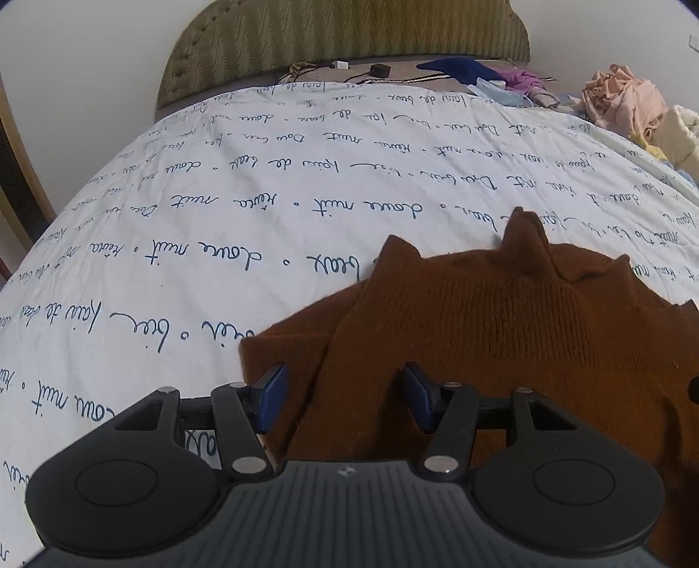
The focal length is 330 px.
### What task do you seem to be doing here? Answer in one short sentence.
I seem to be handling a piece of clothing laid on a bed, perhaps to fold it.

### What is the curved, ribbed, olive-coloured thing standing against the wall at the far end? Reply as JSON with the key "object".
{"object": "headboard"}

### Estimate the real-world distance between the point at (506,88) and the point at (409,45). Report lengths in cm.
48.9

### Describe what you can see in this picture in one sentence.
A brown garment lies spread on a bed with a white sheet covered in black handwriting-style print, with a black gripper in front, and a curved headboard and some crumpled fabrics at the far end.

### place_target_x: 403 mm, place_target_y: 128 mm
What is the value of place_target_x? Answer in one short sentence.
The value of place_target_x is 403 mm.

